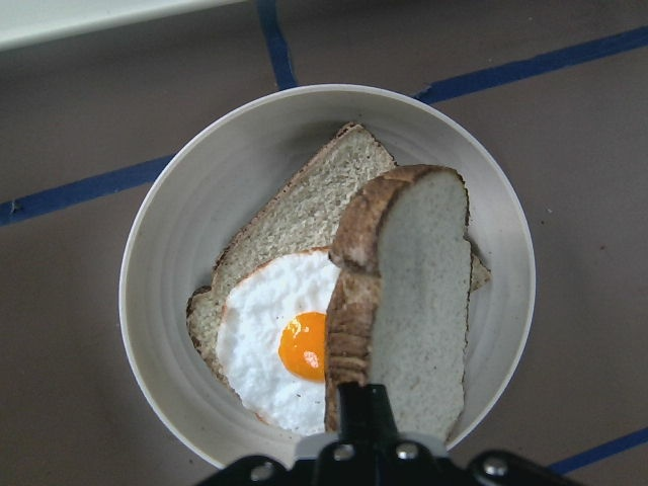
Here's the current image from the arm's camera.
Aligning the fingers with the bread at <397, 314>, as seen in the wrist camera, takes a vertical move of 0.03m up.
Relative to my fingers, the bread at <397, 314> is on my right.
